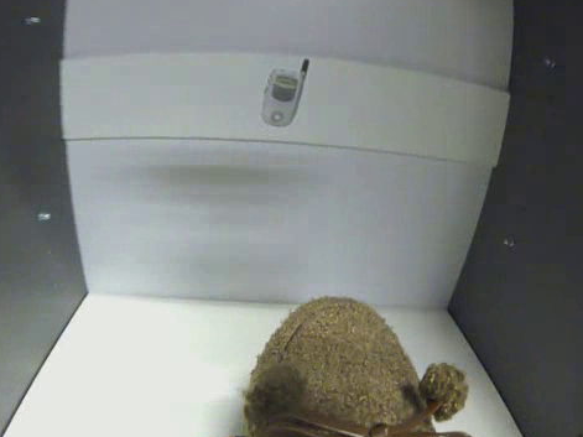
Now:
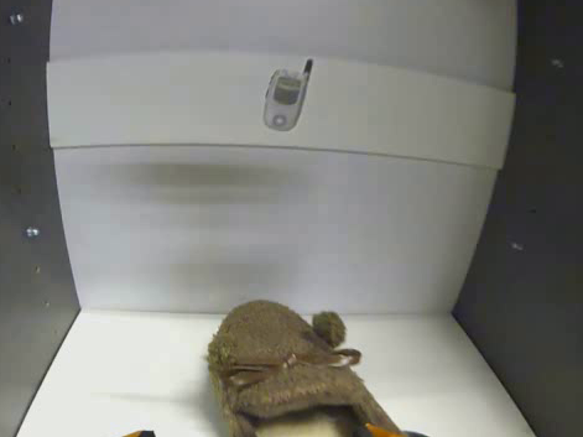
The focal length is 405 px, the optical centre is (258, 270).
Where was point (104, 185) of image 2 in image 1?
[113, 174]
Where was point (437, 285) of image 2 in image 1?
[432, 280]
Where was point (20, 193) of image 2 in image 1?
[34, 180]
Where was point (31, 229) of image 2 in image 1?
[43, 214]
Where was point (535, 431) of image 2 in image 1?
[519, 427]
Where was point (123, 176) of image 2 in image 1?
[131, 167]
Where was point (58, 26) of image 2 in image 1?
[73, 26]
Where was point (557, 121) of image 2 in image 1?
[550, 120]
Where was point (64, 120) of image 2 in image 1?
[77, 114]
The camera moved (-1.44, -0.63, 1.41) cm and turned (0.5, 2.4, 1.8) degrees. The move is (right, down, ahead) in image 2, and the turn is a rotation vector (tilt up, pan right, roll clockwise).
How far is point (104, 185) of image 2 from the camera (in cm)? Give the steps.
Match in image 1: (113, 174)
Lens distortion: too large to triangulate
Depth by eye ≈ 26.6 cm
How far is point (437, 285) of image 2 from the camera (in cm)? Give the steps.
Match in image 1: (432, 280)
Lens distortion: too large to triangulate
Depth by eye ≈ 32.7 cm
